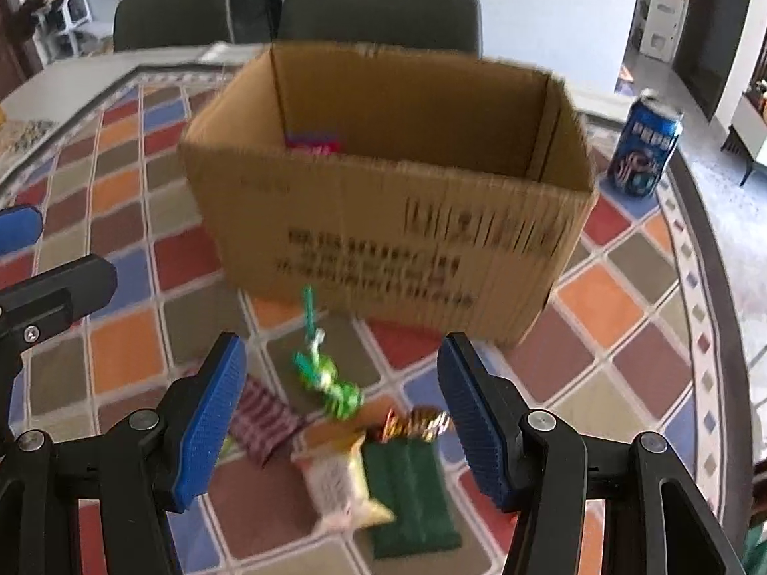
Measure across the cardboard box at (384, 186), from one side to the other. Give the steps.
Physical size ≈ 20.1 cm
Opposite edges: (359, 317), (411, 49)
Apparent size = √((411 − 359)² + (317 − 49)²) = 273 px
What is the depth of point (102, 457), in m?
0.06
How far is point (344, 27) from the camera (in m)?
0.67
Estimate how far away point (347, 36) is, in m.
0.67
